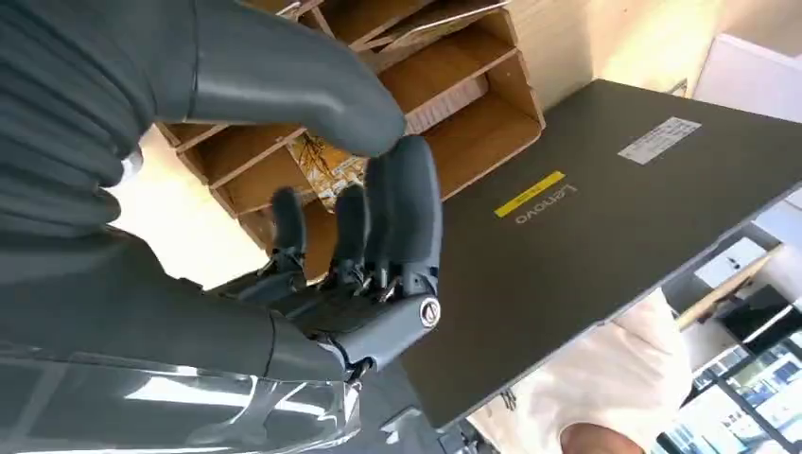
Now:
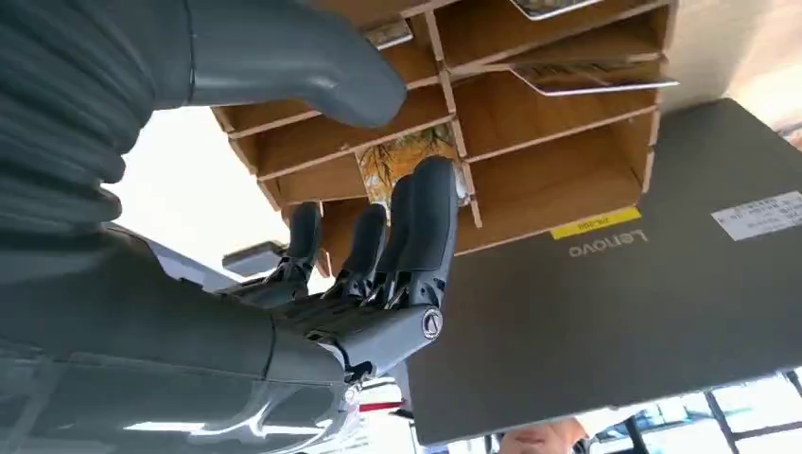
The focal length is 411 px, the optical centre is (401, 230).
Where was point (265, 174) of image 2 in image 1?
[215, 181]
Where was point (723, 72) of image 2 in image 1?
[582, 59]
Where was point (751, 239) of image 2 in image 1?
[656, 159]
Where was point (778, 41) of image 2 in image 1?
[608, 26]
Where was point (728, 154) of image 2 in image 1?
[613, 112]
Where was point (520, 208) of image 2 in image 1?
[448, 169]
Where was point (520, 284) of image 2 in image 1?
[483, 260]
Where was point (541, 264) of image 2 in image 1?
[496, 239]
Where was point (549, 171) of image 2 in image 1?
[463, 137]
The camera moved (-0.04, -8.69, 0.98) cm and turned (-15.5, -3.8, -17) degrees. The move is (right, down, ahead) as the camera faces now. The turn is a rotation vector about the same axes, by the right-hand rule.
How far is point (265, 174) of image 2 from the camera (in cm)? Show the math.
In image 1: (215, 181)
Lens distortion: small
Without the rotation = (215, 181) rotated by (15.5, 3.8, 17) degrees = (272, 12)
Shift in y = 12 - 174 = -162 px
Pixels from centre = 12 - 230 = -218 px
Depth = (focal length * move down - pixels from centre * move ahead) / shift = (411 * (-8.69) - (-218) * 0.98) / (-162) = (-3571.59 - (-213.64)) / (-162) = -3357.95 / (-162) = 20.7 cm
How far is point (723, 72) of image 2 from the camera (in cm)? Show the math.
In image 1: (582, 59)
Lens distortion: small
Without the rotation = (582, 59) rotated by (15.5, 3.8, 17) degrees = (716, -18)
Shift in y = -18 - 72 = -90 px
Pixels from centre = -18 - 230 = -248 px
Depth = (focal length * move down - pixels from centre * move ahead) / shift = (411 * (-8.69) - (-248) * 0.98) / (-90) = (-3571.59 - (-243.04)) / (-90) = -3328.55 / (-90) = 37.0 cm
